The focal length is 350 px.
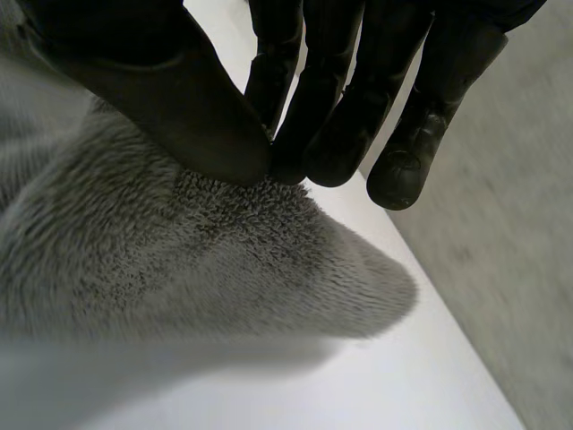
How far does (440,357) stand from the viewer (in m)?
0.461

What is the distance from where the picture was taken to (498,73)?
22.19 inches

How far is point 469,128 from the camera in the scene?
23.15 inches

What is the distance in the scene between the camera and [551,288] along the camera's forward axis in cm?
52.2

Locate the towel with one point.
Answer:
(180,260)

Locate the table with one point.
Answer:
[403,386]

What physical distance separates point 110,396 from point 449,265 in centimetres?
57.3

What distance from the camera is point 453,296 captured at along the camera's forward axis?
0.602 m

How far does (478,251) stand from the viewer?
579 mm

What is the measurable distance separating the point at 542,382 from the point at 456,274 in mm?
192

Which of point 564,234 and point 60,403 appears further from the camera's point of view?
point 564,234

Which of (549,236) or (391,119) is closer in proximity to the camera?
(549,236)

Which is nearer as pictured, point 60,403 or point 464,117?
point 60,403

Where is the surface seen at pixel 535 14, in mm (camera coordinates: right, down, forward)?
(384, -300, 533)

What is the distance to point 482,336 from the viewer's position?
575mm

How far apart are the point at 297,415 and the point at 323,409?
28 millimetres

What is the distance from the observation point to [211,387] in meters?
0.206

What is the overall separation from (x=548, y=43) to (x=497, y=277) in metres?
0.364

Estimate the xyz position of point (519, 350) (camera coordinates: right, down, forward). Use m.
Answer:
(0.369, 0.217, 0.546)
